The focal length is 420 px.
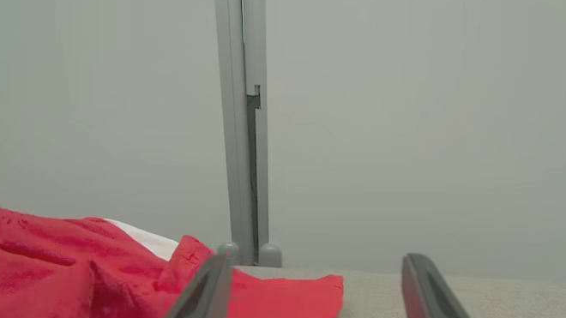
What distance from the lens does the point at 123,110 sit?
69.7 cm

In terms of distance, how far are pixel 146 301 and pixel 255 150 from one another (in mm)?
439

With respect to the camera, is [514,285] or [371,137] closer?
[514,285]

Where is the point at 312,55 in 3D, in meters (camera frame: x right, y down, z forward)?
(0.043, -0.146, 0.638)

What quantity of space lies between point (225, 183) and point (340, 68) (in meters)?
0.258

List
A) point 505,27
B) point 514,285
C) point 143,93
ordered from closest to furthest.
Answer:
point 514,285 → point 505,27 → point 143,93

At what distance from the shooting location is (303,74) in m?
0.647

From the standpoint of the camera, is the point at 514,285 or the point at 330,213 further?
the point at 330,213

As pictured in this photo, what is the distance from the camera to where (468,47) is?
1.976ft

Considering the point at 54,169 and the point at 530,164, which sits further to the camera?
the point at 54,169

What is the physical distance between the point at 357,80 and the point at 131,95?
34.4 cm

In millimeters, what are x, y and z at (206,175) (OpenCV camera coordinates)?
(-126, 28, 708)

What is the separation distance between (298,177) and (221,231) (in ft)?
0.547

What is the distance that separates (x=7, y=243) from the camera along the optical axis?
0.956 ft

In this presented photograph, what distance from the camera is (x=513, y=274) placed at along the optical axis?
668 millimetres

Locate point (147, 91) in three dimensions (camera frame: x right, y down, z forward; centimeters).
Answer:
(-20.7, -10.0, 68.4)

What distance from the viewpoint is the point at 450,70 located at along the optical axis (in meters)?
0.613

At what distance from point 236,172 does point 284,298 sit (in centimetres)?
42.5

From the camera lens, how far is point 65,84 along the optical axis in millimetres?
697

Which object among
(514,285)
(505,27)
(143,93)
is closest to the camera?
(514,285)

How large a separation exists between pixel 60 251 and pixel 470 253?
60.4 cm

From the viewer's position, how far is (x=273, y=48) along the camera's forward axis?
2.115ft

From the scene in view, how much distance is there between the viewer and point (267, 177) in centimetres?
69.4
